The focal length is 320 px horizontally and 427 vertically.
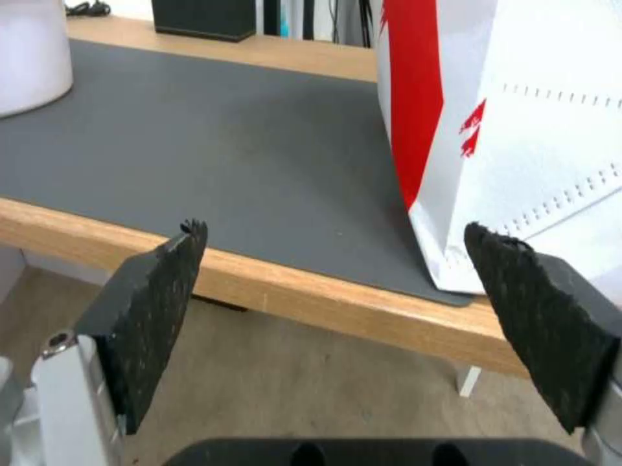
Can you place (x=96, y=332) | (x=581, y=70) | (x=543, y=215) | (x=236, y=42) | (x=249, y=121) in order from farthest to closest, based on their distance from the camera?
1. (x=236, y=42)
2. (x=249, y=121)
3. (x=543, y=215)
4. (x=581, y=70)
5. (x=96, y=332)

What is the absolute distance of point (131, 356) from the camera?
80 mm

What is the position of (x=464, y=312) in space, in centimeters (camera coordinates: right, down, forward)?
(10.9, 4.2, 22.3)

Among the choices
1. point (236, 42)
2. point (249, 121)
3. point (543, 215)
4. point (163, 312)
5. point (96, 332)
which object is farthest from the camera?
point (236, 42)

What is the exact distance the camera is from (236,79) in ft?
1.648

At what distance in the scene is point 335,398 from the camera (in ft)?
3.363

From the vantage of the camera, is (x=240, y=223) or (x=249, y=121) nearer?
(x=240, y=223)

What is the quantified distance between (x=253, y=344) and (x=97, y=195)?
3.002 ft

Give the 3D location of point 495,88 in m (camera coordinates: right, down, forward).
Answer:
(0.101, -0.060, 0.170)

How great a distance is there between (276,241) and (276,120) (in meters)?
0.195

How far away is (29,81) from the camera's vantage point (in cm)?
34.4

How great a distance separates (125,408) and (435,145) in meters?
0.190

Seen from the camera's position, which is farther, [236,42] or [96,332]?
[236,42]

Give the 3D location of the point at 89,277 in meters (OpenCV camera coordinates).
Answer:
(-0.921, 0.140, 1.294)

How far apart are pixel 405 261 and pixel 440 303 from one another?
0.116 ft

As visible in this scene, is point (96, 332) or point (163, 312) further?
point (163, 312)

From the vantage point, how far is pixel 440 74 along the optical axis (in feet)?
0.611

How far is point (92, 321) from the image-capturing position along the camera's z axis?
0.253ft

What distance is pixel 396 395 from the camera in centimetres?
104.5

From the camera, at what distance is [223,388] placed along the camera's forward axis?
1.022 m

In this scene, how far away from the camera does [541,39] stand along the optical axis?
6.29 inches

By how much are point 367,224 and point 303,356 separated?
35.66 inches

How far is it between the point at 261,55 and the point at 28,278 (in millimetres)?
1341
